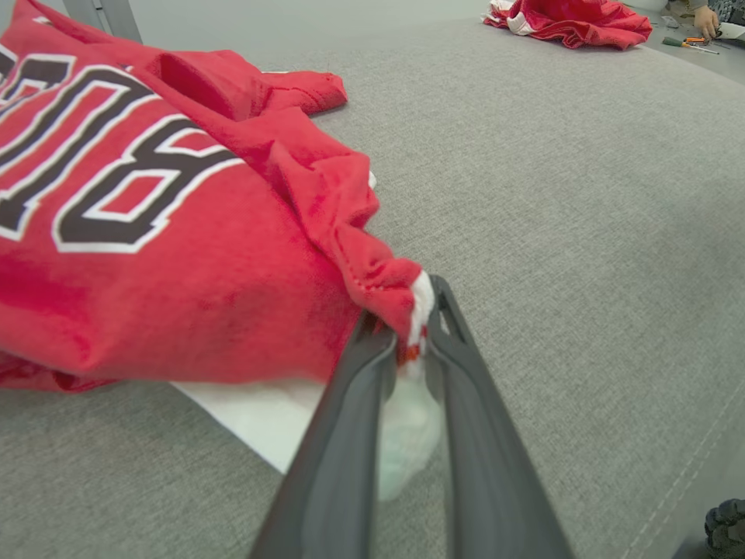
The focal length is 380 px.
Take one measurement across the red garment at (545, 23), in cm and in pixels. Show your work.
True size ≈ 19.5 cm
Endpoints: (485, 22), (650, 25)
Size in the image = √((650 − 485)² + (25 − 22)²) = 165 px
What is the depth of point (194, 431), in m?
0.12
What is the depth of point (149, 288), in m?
0.09
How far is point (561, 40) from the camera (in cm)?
43.0
